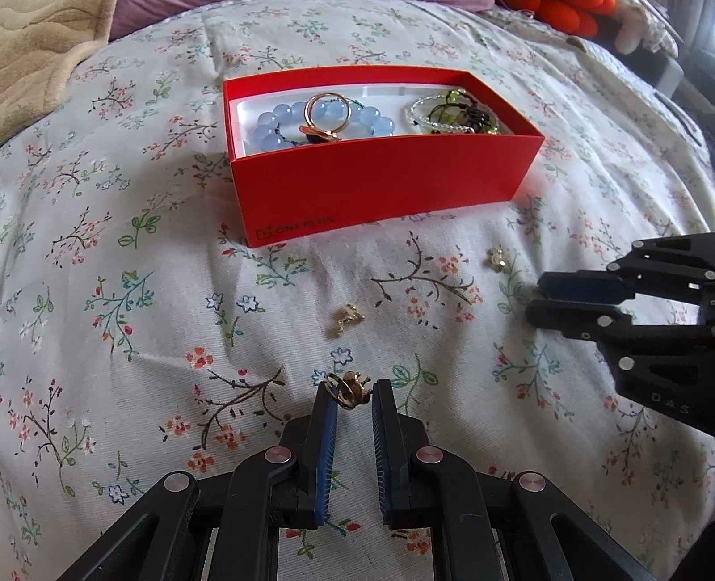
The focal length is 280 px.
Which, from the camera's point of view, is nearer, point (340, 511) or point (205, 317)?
point (340, 511)

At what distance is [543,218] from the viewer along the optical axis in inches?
7.57

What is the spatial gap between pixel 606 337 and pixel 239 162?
0.18m

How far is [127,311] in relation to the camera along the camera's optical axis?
0.434 feet

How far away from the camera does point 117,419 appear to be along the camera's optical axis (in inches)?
4.27

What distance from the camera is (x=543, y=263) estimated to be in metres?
0.18

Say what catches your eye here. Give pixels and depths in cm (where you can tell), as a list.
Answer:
- gold charm [346, 317]: 15.0 cm
- small gold ring [346, 390]
- pearl earring [496, 258]: 17.5 cm
- red box [384, 188]: 16.0 cm
- blue bead bracelet [277, 127]

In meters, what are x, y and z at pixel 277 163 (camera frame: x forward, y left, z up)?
(0.126, 0.034, 0.057)

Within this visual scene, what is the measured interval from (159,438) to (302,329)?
81mm

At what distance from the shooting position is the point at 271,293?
0.15m

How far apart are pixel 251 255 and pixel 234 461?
0.10 meters

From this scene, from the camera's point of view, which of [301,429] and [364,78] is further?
[364,78]

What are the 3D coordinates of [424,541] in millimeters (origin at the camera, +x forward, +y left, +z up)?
(101, -26, -94)

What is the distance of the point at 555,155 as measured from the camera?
238mm

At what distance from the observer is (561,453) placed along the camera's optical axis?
0.397 ft

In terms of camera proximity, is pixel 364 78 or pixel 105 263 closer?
pixel 105 263

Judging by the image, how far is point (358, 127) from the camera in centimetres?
16.4

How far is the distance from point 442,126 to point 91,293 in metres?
0.22
